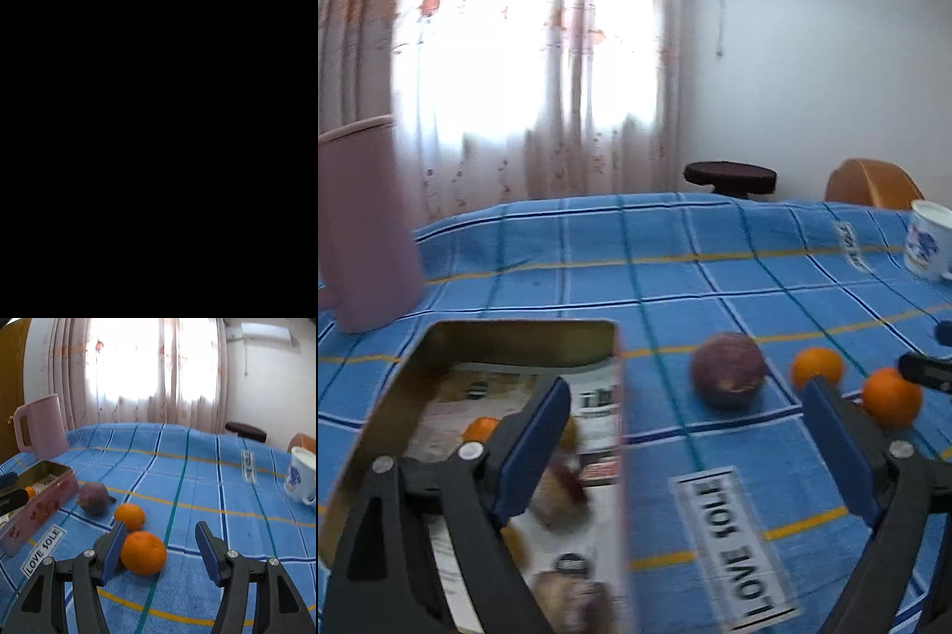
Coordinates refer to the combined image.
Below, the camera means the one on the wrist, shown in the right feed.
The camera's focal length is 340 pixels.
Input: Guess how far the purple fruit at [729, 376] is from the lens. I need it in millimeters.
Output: 196
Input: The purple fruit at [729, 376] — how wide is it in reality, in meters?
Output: 0.049
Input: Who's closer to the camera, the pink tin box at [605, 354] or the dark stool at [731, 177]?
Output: pink tin box
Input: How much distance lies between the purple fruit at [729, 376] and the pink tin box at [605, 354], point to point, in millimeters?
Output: 90
